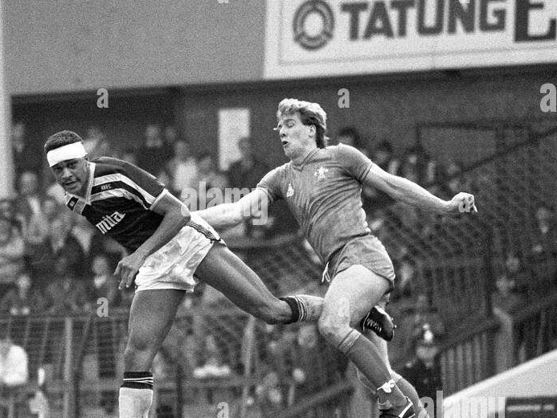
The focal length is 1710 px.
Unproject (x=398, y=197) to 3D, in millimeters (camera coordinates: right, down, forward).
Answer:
(773, -75, 11096)

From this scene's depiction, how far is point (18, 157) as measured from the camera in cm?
2368

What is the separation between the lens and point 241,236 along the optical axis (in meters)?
22.0

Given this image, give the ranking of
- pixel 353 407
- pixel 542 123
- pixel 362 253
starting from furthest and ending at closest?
pixel 542 123 → pixel 353 407 → pixel 362 253

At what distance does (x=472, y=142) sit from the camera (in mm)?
23319

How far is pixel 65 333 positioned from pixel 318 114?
25.8ft

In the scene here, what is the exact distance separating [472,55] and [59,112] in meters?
6.99

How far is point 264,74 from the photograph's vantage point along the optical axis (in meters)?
24.6

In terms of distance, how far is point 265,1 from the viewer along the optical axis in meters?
24.2

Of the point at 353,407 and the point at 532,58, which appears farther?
the point at 532,58

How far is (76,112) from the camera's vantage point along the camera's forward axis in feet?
87.9

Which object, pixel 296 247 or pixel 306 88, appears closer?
pixel 296 247

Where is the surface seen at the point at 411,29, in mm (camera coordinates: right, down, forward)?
(1813, -2442, 23432)

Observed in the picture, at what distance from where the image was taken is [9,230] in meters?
21.0

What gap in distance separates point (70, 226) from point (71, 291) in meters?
1.57

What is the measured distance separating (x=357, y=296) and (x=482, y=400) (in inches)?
313

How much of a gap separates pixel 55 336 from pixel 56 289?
5.37ft

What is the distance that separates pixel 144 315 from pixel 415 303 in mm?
8921

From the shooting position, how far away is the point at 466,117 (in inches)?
960

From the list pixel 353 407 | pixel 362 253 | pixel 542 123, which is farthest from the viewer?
pixel 542 123

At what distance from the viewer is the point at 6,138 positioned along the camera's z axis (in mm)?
22715

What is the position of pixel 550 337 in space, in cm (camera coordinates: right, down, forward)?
(306, 145, 1943)
